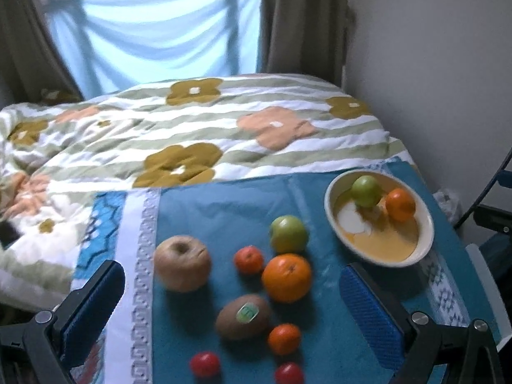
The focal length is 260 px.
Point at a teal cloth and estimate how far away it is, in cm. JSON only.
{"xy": [334, 363], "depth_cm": 22.8}
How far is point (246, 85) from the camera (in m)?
1.144
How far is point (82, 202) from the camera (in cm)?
67.7
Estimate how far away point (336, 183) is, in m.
0.399
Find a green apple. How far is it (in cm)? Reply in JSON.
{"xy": [288, 234], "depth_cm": 31.7}
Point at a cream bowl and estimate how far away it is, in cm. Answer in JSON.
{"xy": [341, 184], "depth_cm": 40.7}
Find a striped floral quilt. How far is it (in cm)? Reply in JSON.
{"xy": [33, 169], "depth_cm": 78.3}
